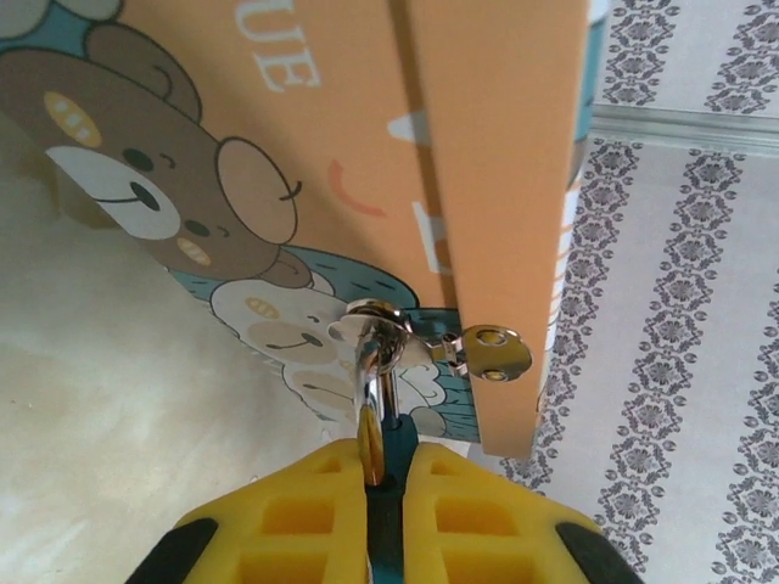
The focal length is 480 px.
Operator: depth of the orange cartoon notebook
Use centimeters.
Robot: I'd estimate 5.6cm.
